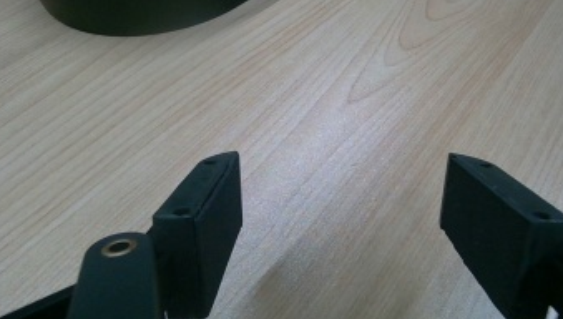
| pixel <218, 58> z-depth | 18.3 centimeters |
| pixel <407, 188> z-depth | 13.2 centimeters |
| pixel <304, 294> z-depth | 11.4 centimeters |
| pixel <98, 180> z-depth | 14.7 centimeters |
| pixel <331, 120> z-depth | 15.4 centimeters |
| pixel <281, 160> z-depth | 14.5 centimeters |
